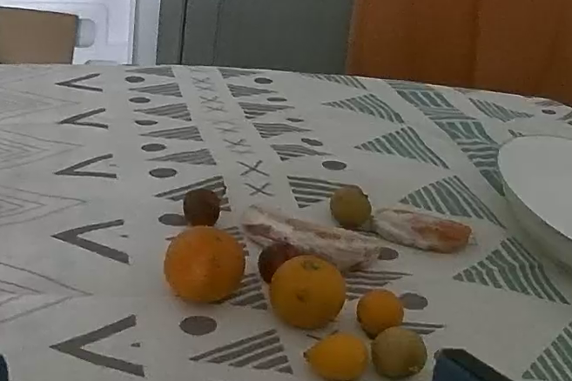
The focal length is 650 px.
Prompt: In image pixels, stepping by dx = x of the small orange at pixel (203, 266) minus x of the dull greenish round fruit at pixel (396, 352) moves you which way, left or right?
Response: Left.

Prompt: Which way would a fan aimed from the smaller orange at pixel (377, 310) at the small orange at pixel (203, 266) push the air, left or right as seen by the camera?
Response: Left.

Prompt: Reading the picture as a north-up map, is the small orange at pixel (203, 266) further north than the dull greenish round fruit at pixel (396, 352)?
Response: Yes.

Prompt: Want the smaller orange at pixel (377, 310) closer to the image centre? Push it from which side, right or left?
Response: Right.

